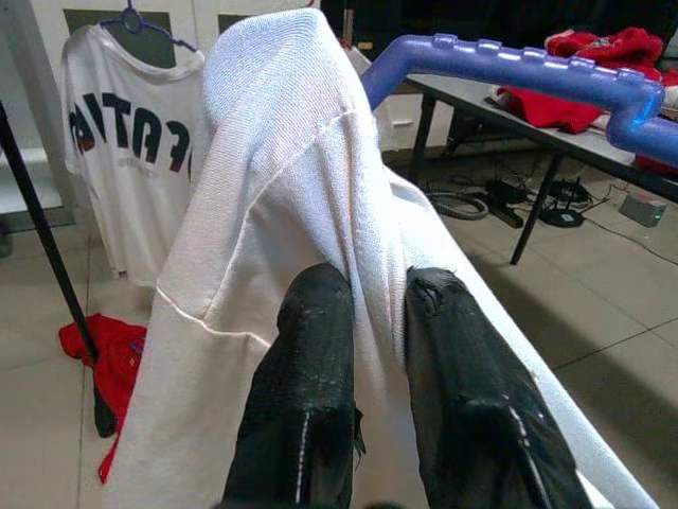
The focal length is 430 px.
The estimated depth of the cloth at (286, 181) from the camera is 0.100 m.
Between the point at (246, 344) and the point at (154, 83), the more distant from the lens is the point at (154, 83).
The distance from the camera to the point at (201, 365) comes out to 0.126 m.
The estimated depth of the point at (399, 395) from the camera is 0.093 m.
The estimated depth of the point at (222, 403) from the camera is 0.130 m.
